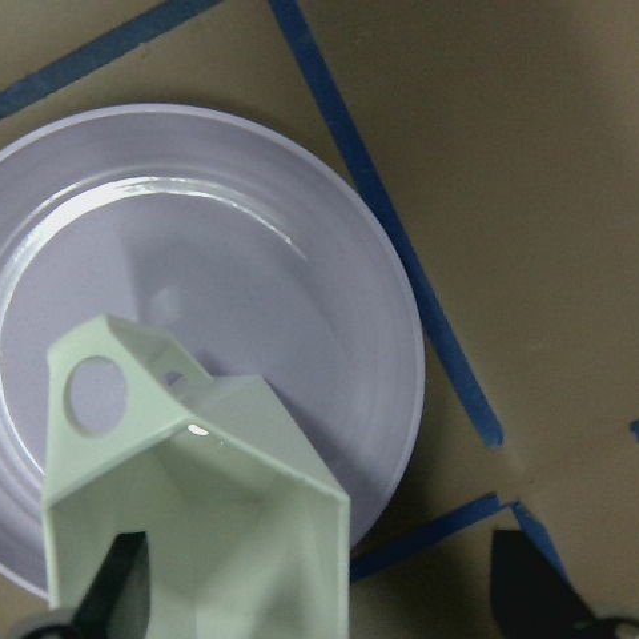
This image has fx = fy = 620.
Centering the tool tip on the whole plate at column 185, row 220 calls for a sideways translation of 4.8 cm to the left.
Depth-wise, along the approach, the whole plate lies in front of the fingers by 9.1 cm.
